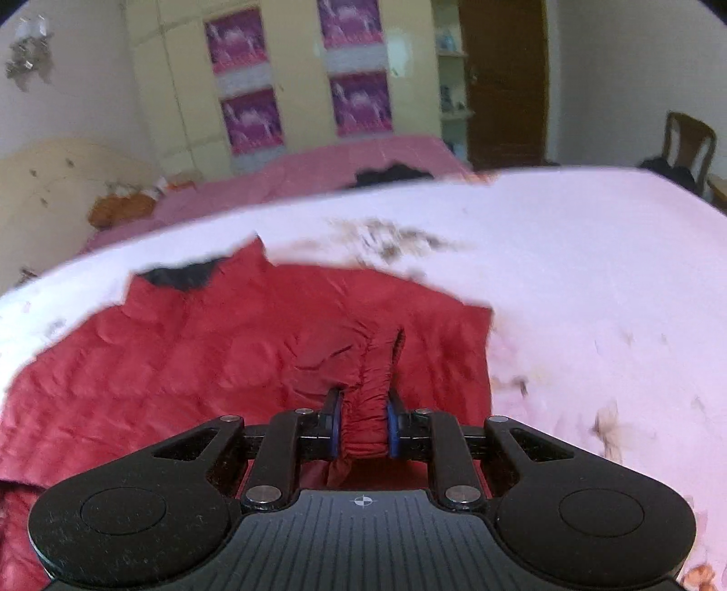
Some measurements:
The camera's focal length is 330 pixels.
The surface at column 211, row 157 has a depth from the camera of 2.104 m.
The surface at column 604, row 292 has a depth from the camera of 0.261 m.
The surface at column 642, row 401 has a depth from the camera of 0.175 m.
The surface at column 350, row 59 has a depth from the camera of 1.789 m.
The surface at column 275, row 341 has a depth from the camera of 0.266 m.
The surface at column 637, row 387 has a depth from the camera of 0.184 m.
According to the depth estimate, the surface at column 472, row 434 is 0.087 m from the camera.
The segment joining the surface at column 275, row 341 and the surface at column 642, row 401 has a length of 0.290 m.
